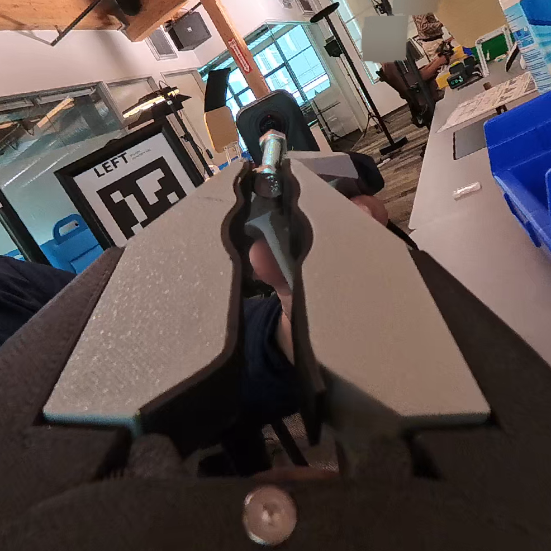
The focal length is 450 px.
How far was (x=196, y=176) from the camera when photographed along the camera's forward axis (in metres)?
0.927

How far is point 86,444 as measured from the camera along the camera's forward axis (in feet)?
0.212

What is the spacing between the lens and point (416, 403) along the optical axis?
70mm

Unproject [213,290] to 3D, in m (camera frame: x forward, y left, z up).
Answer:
(0.086, 0.012, -0.002)

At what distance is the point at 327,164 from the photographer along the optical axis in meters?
0.182

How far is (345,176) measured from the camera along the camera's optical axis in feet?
0.629

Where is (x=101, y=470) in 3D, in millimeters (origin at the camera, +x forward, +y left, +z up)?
(62, 22, -24)

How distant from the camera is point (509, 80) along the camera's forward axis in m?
1.177

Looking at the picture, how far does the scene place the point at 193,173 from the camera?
36.34 inches

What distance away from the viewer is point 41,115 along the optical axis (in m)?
4.357

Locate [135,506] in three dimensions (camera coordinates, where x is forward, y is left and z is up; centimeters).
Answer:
(5.5, 1.6, -2.5)

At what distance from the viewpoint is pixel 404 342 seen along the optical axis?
0.256 ft
